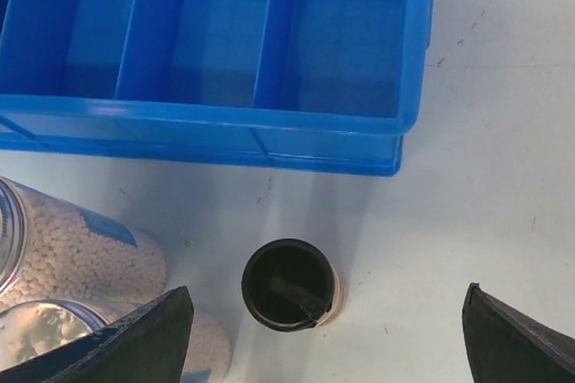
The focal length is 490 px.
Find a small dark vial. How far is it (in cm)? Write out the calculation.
Location: (289, 283)
Opposite edges: (279, 239), (297, 331)
Size in the image = √((297 - 279)² + (331 - 239)²) = 94 px
True size ≈ 4.1 cm
Distance from the camera = focal length × true size / size in the image = 490 × 4.1 / 94 = 21.4 cm
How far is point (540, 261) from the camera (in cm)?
30.4
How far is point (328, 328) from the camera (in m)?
0.309
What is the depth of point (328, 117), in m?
0.243
